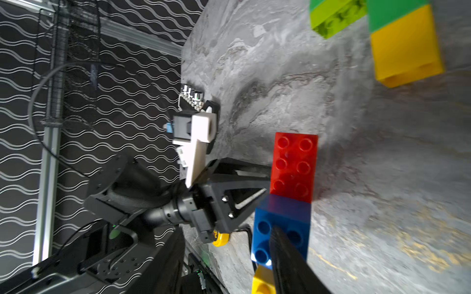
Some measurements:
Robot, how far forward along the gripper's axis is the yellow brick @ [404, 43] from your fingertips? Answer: 7.6 centimetres.
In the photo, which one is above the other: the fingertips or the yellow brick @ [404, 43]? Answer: The yellow brick @ [404, 43].
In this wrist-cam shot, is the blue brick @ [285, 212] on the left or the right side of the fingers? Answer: Right.
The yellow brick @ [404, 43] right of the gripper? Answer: Yep.
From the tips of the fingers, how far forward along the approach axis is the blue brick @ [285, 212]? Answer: 0.8 centimetres.
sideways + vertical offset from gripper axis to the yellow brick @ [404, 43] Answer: 12.8 centimetres to the right and 9.5 centimetres up.
